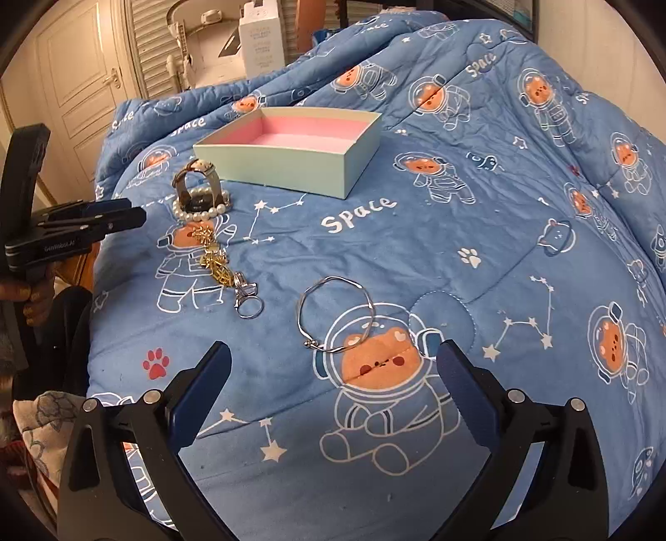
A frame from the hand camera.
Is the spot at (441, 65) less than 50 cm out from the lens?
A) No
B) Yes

B

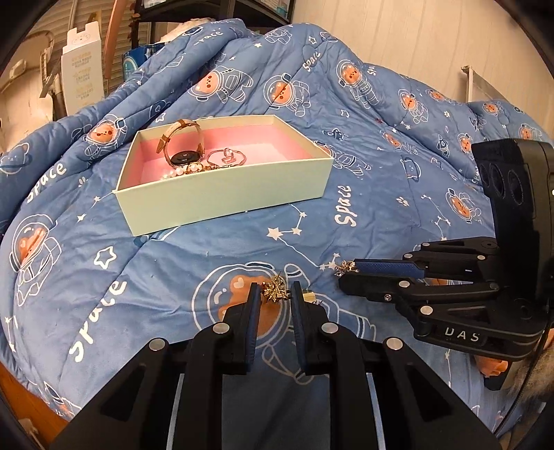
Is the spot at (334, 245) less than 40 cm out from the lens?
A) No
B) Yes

B

